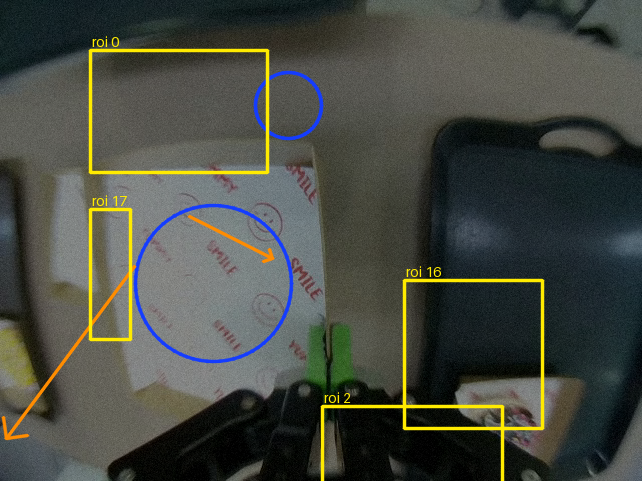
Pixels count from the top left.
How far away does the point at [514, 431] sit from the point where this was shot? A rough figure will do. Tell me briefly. Maybe 28 centimeters.
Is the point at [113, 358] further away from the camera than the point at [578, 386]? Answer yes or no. Yes
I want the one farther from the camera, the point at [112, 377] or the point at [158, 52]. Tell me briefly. the point at [112, 377]
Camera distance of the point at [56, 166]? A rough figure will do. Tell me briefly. Depth: 34 centimeters.
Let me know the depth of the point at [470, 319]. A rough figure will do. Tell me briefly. Around 31 centimeters.
